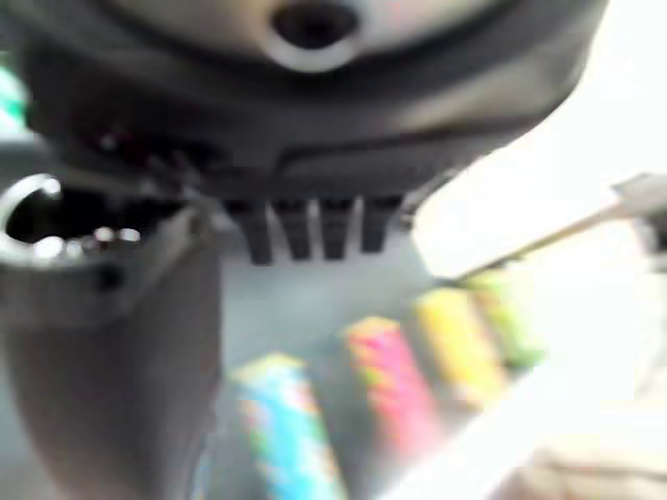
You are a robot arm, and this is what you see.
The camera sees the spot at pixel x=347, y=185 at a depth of 73 mm.
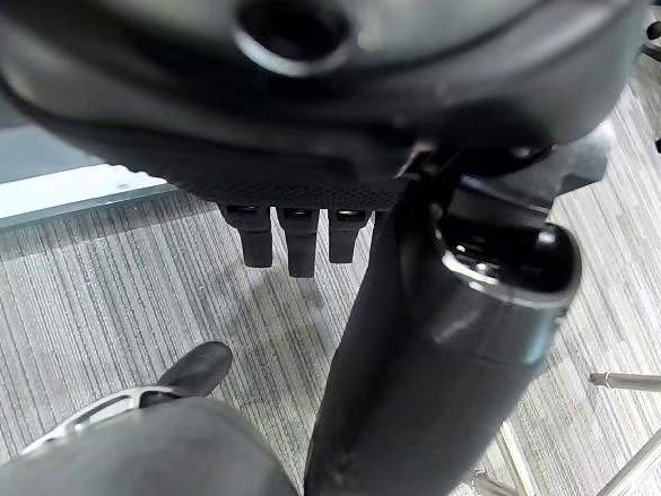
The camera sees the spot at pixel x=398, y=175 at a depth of 68 mm.
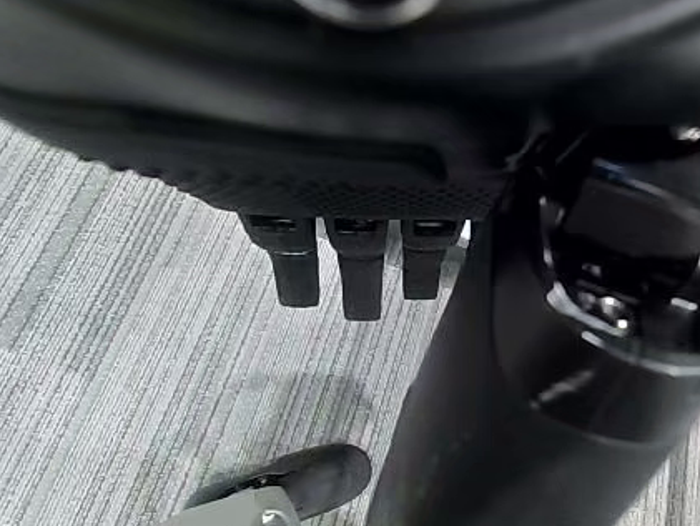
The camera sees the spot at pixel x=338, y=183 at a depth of 78 mm.
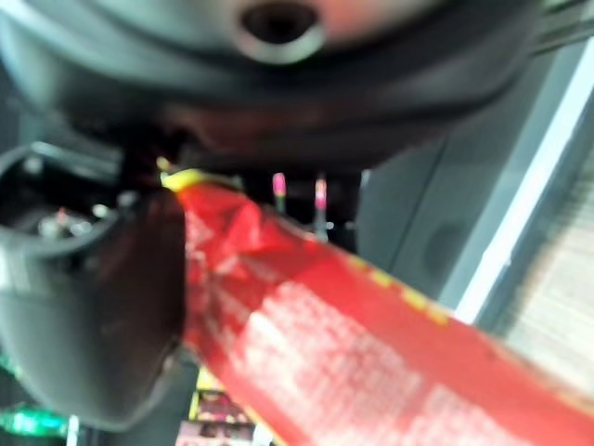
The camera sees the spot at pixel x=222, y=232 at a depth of 90 mm.
